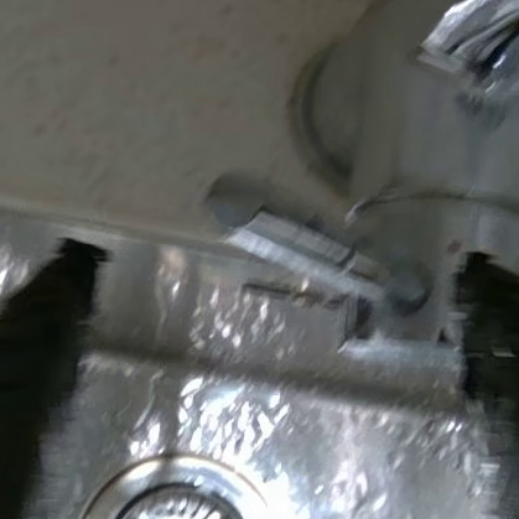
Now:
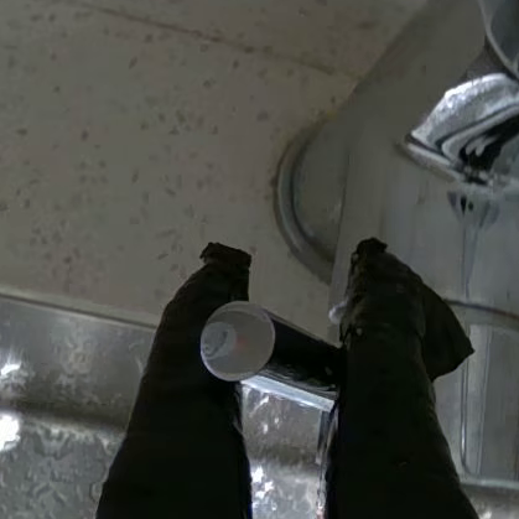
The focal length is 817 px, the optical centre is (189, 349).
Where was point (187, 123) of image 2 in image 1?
[209, 47]
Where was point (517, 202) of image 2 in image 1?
out of view
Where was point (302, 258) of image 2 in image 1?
[321, 172]
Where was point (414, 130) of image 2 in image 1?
[424, 41]
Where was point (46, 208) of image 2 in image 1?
[79, 131]
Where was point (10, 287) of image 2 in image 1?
[48, 206]
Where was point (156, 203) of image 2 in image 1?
[182, 125]
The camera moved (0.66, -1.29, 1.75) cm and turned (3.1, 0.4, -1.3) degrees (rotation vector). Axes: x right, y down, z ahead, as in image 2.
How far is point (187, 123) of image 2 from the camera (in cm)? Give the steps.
Same point in image 1: (209, 47)
Lens distortion: small
Without the rotation = (209, 47) rotated by (-3.1, -0.4, 1.3) degrees = (209, 97)
Disparity in y = 97 - 123 = -26 px
Pixels from centre = 97 - 349 = -252 px
Depth = (focal length * move down - pixels from centre * move ahead) / disparity = (817 * (-1.29) - (-252) * 1.75) / (-26) = (-1053.93 - (-441)) / (-26) = -612.93 / (-26) = 23.6 cm
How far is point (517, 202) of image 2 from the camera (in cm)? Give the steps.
Same point in image 1: out of view, so can't triangulate
Depth: about 15.0 cm
